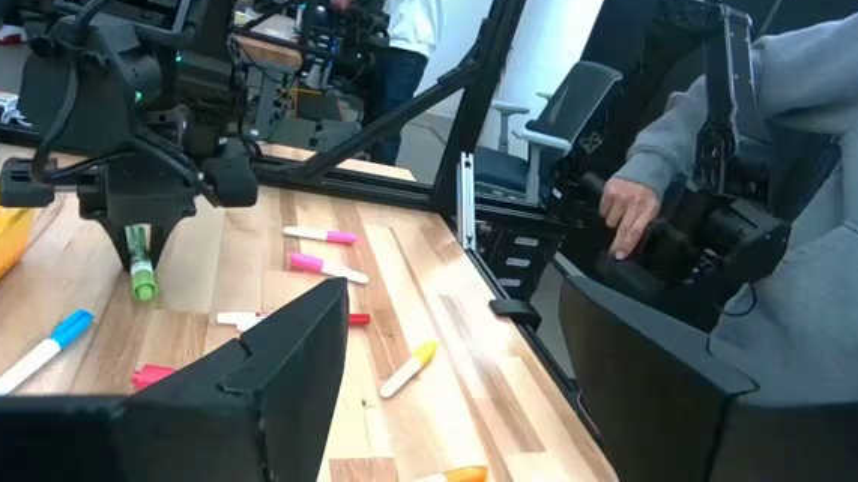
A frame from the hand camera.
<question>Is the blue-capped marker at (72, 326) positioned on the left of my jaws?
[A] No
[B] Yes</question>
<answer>B</answer>
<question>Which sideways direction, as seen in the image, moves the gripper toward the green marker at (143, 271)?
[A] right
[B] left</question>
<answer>B</answer>
